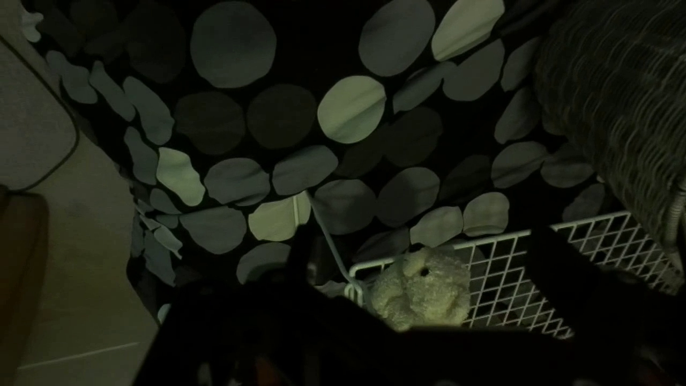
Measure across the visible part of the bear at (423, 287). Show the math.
True size ≈ 10.0 cm
Endpoints: (370, 293), (469, 283)
Apparent size = sqrt((469 - 370)^2 + (293 - 283)^2) = 100 px
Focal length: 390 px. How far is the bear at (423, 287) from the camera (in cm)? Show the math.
Distance = focal length * true size / apparent size = 390 * 10.0 / 100 = 39.0 cm
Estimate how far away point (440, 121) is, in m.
0.502
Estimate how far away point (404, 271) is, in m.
0.374
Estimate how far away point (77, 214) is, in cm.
133.1
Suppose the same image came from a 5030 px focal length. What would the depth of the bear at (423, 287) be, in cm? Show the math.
Distance = focal length * true size / apparent size = 5030 * 10.0 / 100 = 503.0 cm
